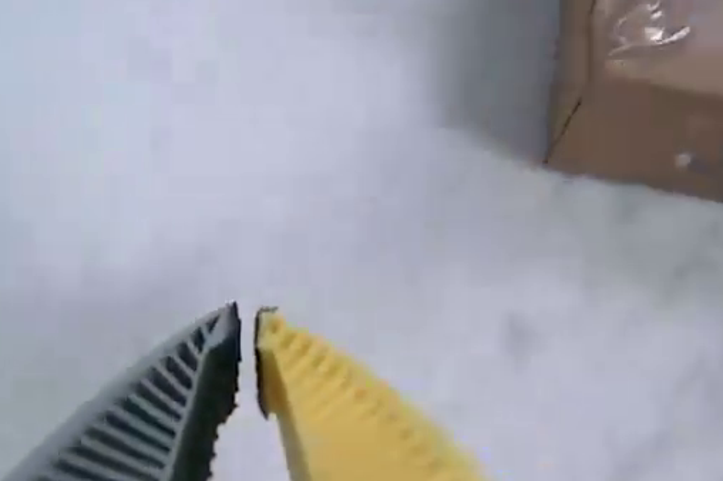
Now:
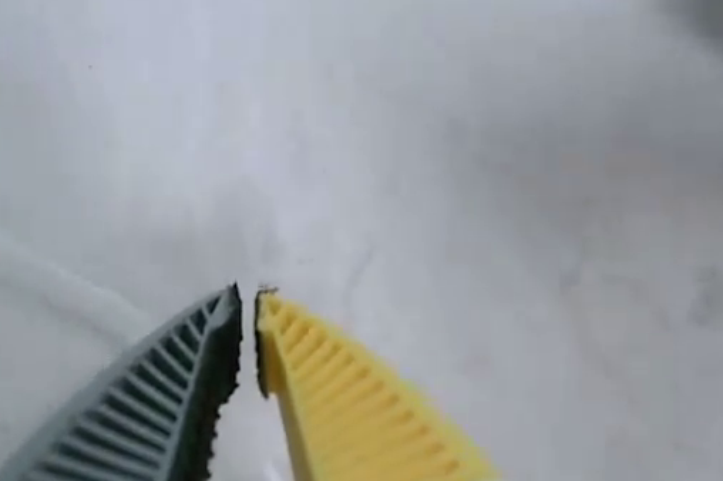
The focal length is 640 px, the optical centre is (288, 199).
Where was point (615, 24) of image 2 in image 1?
[386, 153]
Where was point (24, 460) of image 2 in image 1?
on the gripper
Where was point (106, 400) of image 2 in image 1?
on the gripper
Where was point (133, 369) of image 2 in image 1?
on the gripper
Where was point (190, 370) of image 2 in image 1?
on the gripper
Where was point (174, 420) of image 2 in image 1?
on the gripper
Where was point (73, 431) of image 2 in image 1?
on the gripper
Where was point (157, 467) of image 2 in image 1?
on the gripper
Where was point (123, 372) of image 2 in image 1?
on the gripper
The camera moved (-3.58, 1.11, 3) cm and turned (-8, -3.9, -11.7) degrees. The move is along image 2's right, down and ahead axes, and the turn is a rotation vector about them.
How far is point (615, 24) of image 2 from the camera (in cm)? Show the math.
Same point in image 1: (386, 153)
Lens distortion: small
With the camera's turn undone = (386, 153) rotated by (8, 3.9, 11.7) degrees = (450, 87)
Shift in x = 450 − 615 = -165 px
Pixels from centre = 450 − 288 = 162 px
Depth = (focal length × move right − pixels from centre × move ahead) ÷ shift = (640 × (-3.58) − 162 × 3) ÷ (-165) = (-2291.2 − 486) ÷ (-165) = -2777.2 ÷ (-165) = 16.8 cm
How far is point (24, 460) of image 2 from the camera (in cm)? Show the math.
Same point in image 1: it moves with the camera, so can't triangulate
Depth ≈ 8.4 cm
